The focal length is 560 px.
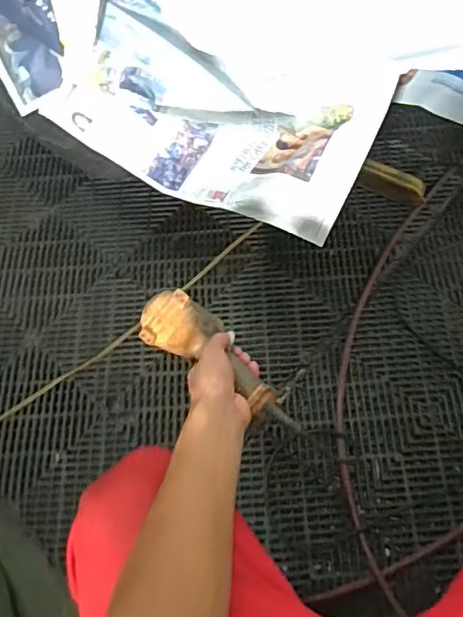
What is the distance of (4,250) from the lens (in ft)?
3.741

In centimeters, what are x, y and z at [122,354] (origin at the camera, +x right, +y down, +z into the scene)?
(-19.4, 7.7, 103.9)

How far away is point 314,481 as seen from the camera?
92.8 cm

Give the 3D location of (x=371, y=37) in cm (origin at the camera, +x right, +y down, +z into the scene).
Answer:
(18.3, -35.8, 69.8)

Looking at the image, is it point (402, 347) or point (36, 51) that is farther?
point (402, 347)

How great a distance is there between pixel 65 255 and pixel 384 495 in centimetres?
73.3

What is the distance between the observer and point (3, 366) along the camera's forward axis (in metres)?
1.052

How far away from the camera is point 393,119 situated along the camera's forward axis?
1.169m

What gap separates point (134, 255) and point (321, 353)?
409 millimetres

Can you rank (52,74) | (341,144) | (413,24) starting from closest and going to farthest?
1. (413,24)
2. (52,74)
3. (341,144)

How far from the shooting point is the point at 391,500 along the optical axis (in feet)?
2.984

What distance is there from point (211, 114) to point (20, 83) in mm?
260

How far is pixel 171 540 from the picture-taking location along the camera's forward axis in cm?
49.3

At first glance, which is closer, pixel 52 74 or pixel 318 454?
pixel 52 74

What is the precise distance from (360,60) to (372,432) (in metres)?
0.590

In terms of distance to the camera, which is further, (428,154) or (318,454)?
(428,154)

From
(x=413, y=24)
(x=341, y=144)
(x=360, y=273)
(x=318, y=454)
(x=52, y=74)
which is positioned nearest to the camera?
(x=413, y=24)

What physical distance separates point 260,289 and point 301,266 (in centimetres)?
9.2

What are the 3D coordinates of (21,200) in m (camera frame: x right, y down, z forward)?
(-0.442, -0.235, 1.193)

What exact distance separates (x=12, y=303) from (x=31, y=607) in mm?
507

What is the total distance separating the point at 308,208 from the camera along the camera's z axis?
2.887 ft

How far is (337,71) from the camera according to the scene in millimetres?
755
